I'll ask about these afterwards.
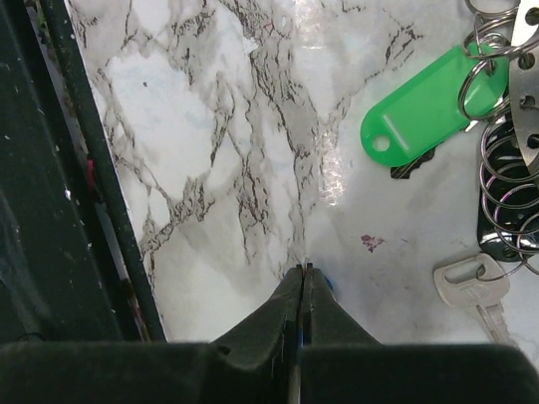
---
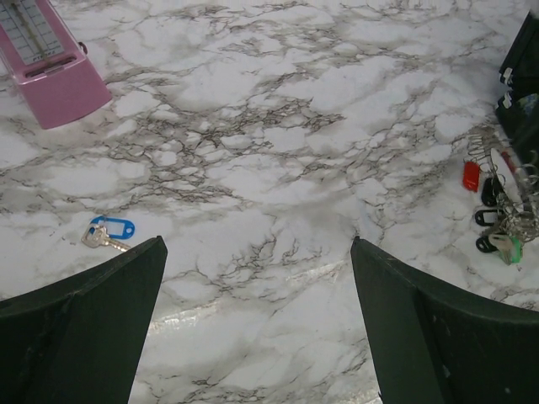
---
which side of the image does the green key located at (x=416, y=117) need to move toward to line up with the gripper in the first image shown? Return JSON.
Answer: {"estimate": "left"}
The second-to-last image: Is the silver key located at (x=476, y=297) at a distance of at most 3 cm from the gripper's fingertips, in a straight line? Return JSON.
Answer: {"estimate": false}
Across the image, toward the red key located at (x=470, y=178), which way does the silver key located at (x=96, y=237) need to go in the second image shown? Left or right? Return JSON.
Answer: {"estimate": "right"}
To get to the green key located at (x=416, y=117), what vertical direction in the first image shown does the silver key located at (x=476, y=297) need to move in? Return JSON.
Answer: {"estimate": "up"}
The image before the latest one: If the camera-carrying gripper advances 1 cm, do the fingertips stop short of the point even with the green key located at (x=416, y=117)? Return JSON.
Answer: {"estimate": true}
